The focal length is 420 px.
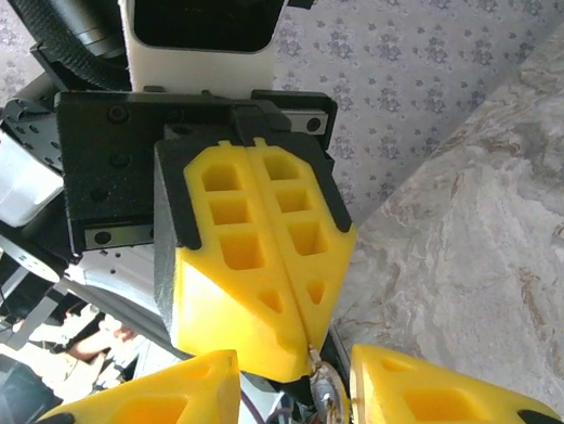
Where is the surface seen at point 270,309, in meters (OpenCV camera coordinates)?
(-0.003, 0.022, 0.097)

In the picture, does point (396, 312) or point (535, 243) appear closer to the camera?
point (535, 243)

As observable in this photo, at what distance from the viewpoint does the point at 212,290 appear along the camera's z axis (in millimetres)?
99

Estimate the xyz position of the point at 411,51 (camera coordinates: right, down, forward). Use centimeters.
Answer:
(22.4, -27.6, 71.7)

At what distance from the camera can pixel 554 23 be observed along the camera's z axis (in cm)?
73.2

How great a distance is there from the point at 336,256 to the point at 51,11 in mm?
162

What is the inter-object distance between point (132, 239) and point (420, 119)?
694mm

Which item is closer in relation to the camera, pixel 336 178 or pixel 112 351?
pixel 336 178

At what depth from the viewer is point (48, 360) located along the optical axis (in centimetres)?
123.9

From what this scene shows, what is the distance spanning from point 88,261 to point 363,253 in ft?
1.320

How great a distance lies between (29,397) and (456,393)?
3503 mm

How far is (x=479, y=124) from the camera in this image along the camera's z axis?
0.651 metres

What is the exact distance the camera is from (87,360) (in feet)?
4.295

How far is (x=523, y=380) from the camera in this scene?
1.164 feet

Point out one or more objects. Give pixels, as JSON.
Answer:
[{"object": "key", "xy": [324, 388]}]

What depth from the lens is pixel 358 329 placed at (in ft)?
1.839

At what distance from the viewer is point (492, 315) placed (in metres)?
0.419

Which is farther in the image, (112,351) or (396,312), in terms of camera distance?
(112,351)
